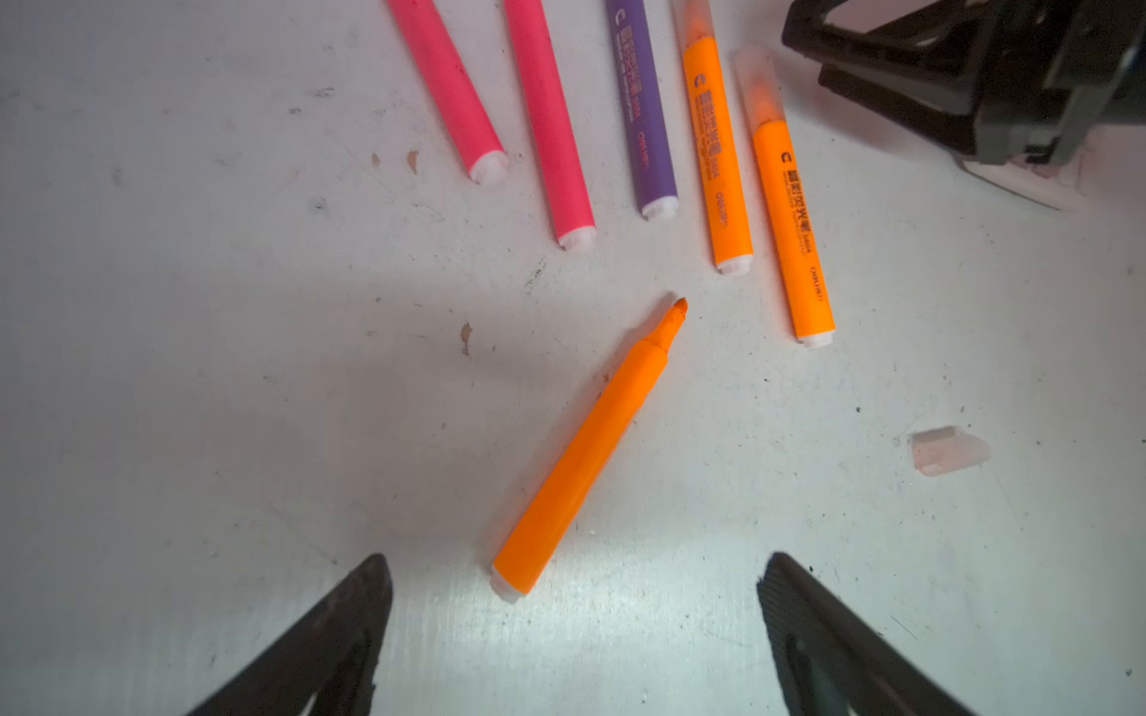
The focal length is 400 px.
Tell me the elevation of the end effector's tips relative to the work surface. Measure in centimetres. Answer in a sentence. The drop is 5.5 cm.
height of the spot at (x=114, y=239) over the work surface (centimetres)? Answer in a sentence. It's 0.0 cm up.
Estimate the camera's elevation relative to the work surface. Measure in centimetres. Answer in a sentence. It's 15.0 cm up.
